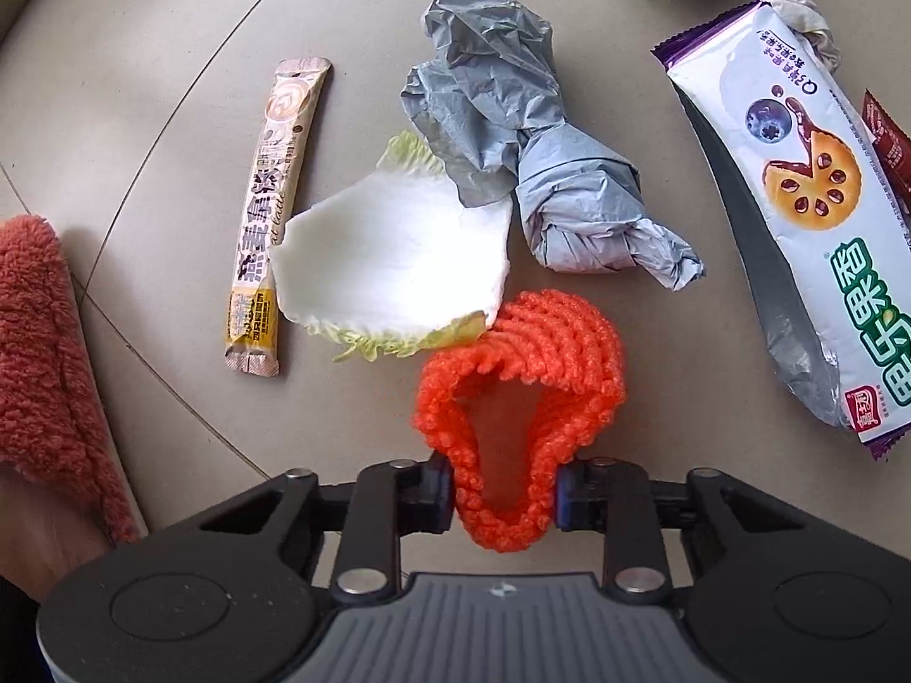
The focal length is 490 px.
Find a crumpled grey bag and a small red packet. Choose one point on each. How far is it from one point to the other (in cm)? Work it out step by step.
Crumpled grey bag: pixel (525, 159), depth ~ 15.0 cm
Small red packet: pixel (895, 154), depth ~ 15.5 cm
Difference in the image plane ~ 17.7 cm
Depth difference = 15.5 - 15.0 = 0.5 cm
Straight-line distance = sqrt(difference in the image plane**2 + depth difference**2) = sqrt(17.7**2 + 0.5**2) = 17.7 cm
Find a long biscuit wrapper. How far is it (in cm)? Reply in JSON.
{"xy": [816, 217], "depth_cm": 13.4}
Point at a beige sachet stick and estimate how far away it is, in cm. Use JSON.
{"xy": [273, 203], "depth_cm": 18.0}
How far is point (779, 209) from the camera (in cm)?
14.2
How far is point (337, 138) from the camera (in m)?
0.187
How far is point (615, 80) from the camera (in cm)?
18.2
